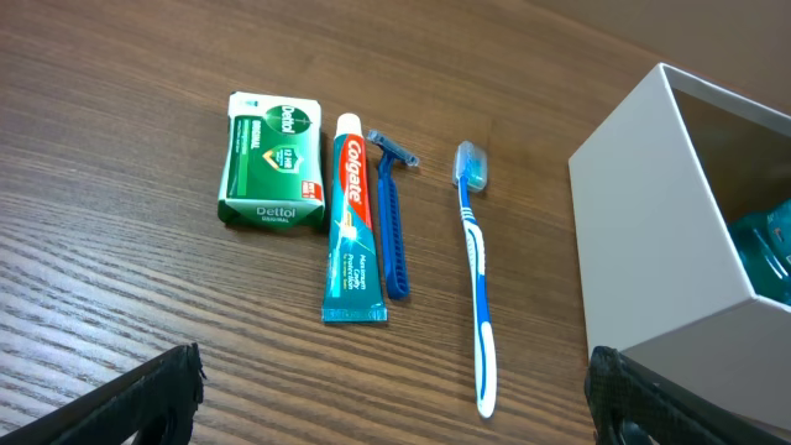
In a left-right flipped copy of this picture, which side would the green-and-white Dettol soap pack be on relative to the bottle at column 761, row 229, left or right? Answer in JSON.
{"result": "right"}
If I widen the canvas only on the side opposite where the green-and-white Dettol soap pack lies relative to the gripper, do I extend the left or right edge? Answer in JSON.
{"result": "right"}
